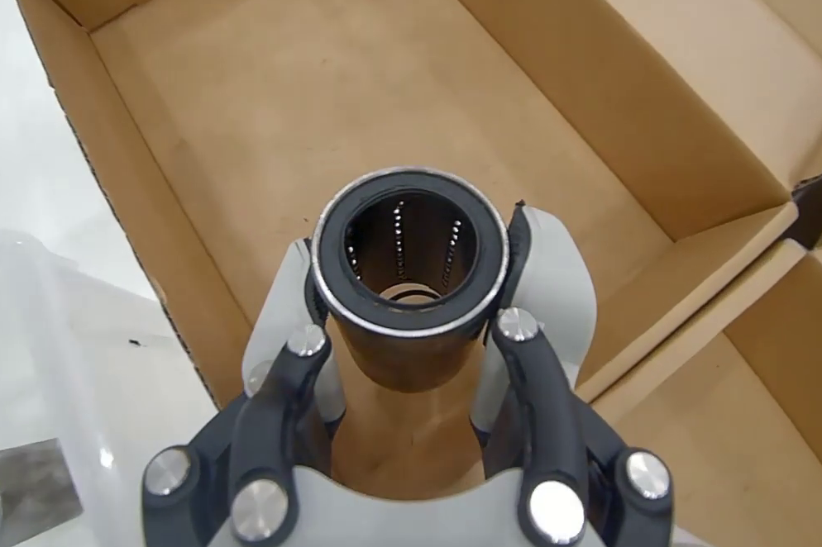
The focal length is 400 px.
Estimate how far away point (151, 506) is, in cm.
6.3
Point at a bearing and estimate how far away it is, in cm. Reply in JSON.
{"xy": [410, 325], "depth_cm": 9.6}
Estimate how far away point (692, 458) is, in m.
0.174
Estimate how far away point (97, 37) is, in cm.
22.8
